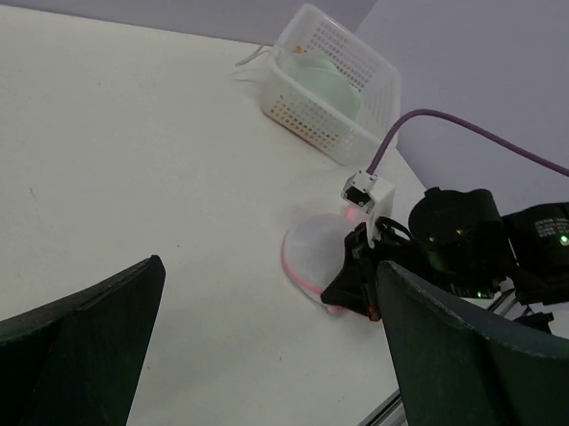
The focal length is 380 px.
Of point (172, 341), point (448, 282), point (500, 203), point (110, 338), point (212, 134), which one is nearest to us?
point (110, 338)

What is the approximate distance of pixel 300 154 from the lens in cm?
67.7

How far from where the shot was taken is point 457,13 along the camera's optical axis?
0.78 m

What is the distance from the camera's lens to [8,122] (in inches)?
16.86

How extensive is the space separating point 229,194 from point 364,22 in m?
0.66

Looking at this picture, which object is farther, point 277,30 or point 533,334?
point 277,30

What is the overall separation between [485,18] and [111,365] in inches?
34.98

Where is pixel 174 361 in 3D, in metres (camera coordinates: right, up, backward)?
(-0.111, -0.150, -0.375)

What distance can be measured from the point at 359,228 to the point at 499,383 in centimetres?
36.7

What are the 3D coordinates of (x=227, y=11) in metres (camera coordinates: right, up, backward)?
(-0.108, 0.385, -0.722)

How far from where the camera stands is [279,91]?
2.050 feet

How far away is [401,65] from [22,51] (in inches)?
29.43

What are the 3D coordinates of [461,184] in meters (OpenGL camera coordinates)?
(0.393, 0.064, -0.835)

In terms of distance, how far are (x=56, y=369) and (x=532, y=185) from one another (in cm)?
85.0

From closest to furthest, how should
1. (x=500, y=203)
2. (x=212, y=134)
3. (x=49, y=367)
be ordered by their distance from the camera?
(x=49, y=367), (x=212, y=134), (x=500, y=203)

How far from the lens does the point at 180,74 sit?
2.069 ft

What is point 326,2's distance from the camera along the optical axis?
0.83 m

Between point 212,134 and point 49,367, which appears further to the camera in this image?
point 212,134

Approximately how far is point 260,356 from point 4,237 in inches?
11.36

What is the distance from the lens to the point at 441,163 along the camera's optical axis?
861mm

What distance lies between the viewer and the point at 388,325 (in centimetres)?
13.3

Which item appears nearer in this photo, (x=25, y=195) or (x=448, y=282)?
(x=448, y=282)

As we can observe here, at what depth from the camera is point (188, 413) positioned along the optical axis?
1.163 feet
